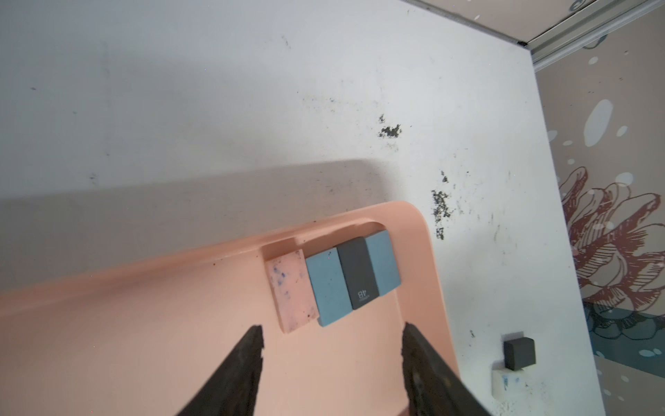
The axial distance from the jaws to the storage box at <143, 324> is 19 mm.
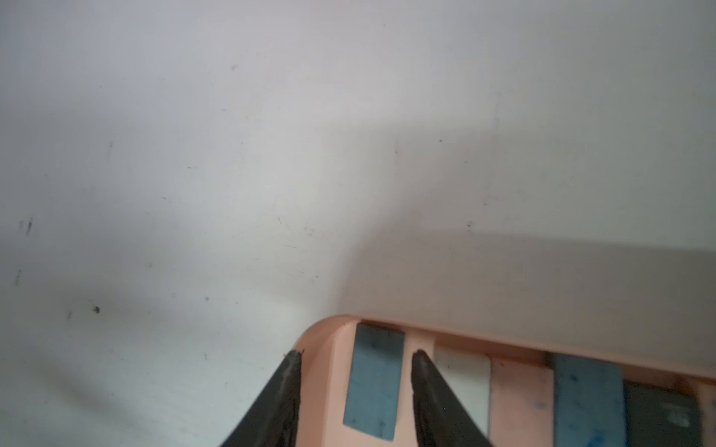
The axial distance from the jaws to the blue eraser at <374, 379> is 14 mm.
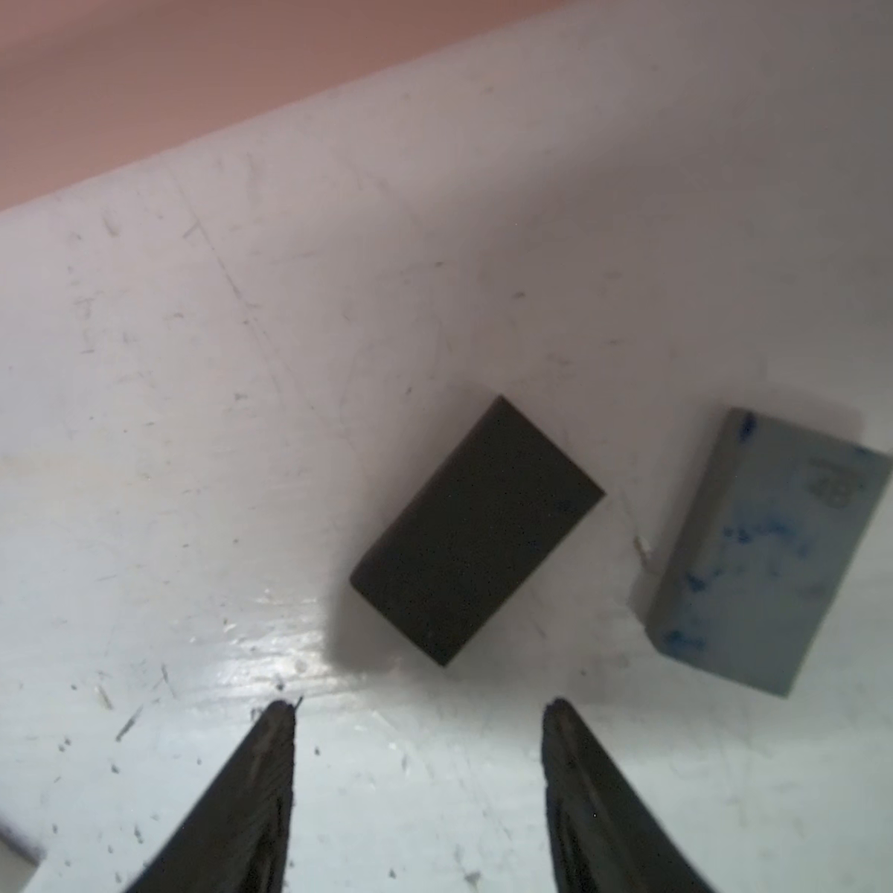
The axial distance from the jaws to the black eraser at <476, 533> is 17 mm.
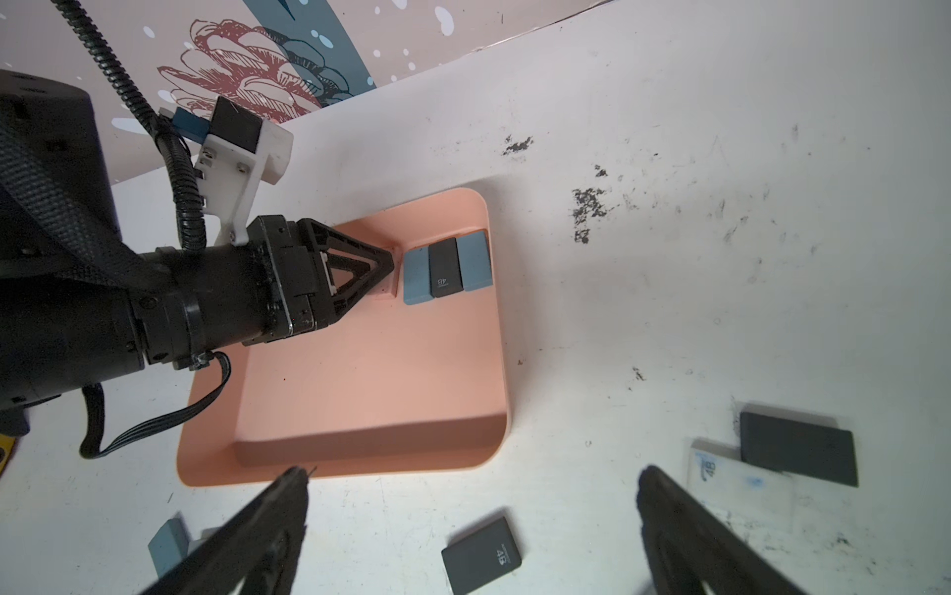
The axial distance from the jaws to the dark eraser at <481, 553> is 55 mm.
